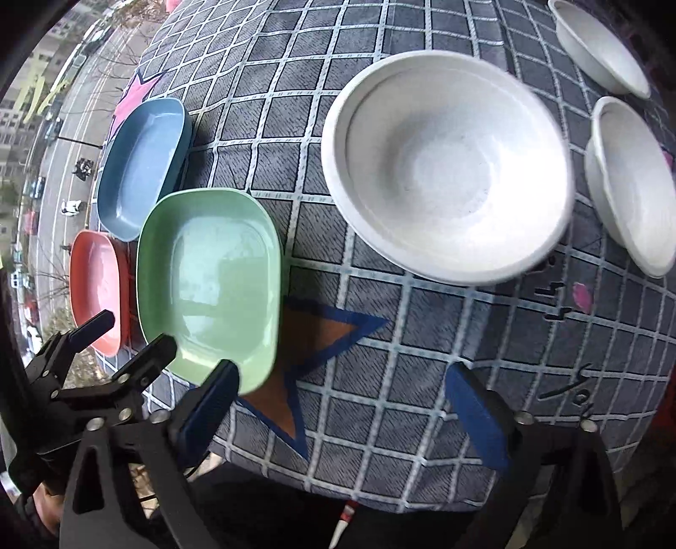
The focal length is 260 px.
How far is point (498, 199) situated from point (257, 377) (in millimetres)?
187

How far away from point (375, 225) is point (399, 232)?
16 millimetres

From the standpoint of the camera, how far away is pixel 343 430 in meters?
0.171

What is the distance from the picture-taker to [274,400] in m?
0.181

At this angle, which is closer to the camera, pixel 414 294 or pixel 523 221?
pixel 523 221

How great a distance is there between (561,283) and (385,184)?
134 millimetres

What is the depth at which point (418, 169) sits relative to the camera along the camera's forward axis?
5.40 inches

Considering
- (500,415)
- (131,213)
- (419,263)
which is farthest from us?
(131,213)

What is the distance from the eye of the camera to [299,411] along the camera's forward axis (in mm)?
177

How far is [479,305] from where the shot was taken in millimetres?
140

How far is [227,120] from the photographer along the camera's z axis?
0.582 ft

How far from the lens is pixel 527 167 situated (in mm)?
103

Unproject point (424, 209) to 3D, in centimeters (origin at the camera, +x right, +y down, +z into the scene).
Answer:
(4.7, -4.4, 13.7)

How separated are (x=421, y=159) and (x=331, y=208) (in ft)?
0.214

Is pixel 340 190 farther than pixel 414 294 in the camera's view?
No

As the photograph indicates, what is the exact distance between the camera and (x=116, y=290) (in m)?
0.203

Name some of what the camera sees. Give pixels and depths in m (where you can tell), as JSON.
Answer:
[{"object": "blue plate", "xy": [140, 165], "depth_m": 0.200}, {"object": "pink plate", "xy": [95, 287]}, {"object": "green plate", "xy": [211, 279], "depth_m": 0.181}, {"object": "tablecloth", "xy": [380, 380], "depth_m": 0.161}, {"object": "large white bowl", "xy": [448, 173], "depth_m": 0.134}]

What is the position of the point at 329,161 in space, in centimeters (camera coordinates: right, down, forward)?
(-0.5, -5.8, 10.9)
